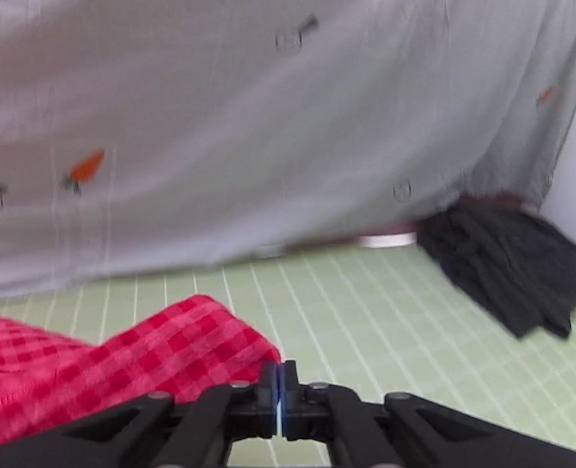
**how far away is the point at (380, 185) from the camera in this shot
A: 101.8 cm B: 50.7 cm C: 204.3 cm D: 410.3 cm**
B

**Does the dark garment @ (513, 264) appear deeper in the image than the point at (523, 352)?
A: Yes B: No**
A

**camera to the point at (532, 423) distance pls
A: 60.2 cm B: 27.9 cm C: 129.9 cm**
B

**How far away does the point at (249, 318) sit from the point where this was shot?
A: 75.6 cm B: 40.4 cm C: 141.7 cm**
B

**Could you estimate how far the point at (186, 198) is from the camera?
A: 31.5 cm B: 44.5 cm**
B

